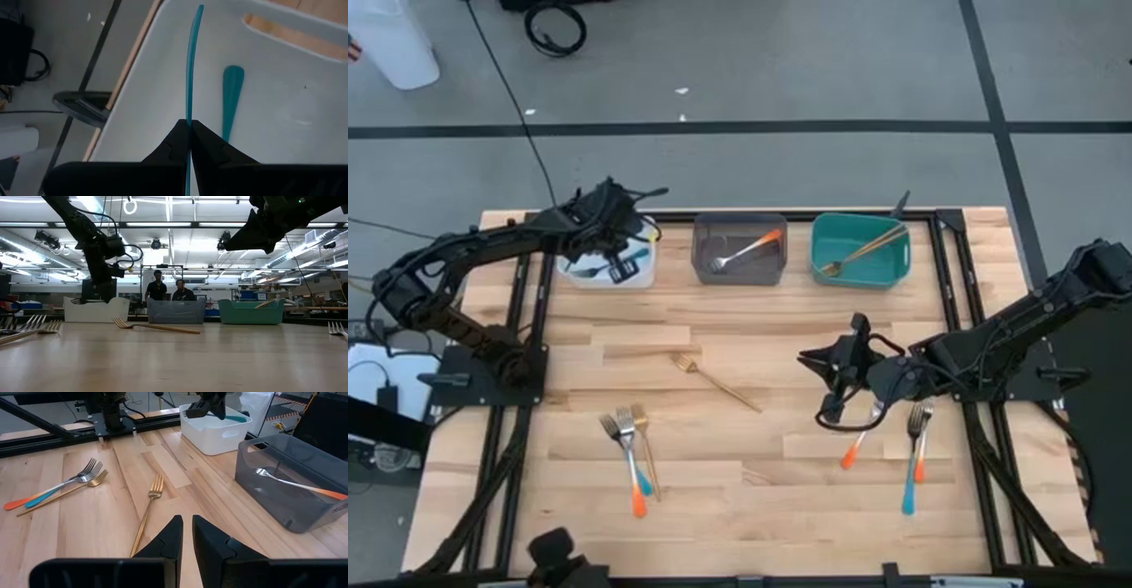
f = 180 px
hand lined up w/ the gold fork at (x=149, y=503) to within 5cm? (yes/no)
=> no
